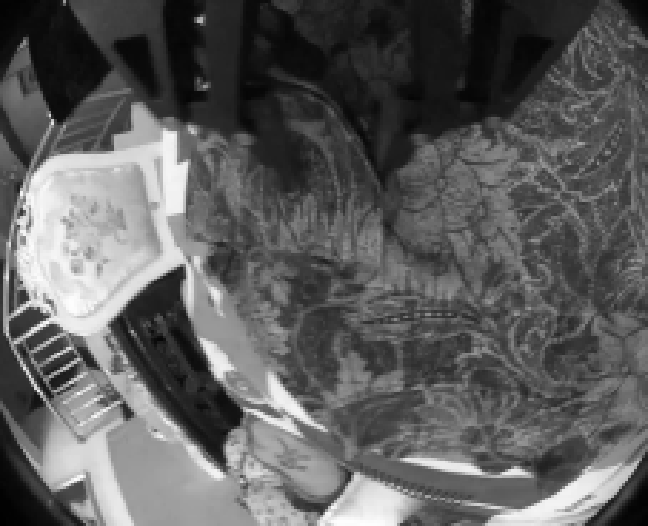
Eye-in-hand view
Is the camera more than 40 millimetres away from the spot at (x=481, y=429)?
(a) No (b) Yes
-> b
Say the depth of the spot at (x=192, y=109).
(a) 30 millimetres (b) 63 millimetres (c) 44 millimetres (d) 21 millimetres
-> b
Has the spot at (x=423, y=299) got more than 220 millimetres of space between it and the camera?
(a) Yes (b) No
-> b
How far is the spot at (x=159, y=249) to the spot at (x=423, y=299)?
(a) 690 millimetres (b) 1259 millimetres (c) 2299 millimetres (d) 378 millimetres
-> a
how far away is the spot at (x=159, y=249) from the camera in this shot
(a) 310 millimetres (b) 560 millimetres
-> b
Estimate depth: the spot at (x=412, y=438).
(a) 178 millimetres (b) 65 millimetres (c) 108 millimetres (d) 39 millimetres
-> c
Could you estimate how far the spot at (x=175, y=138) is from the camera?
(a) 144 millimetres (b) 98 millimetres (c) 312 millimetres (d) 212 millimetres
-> c
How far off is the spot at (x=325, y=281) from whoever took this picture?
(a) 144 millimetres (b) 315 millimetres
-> a
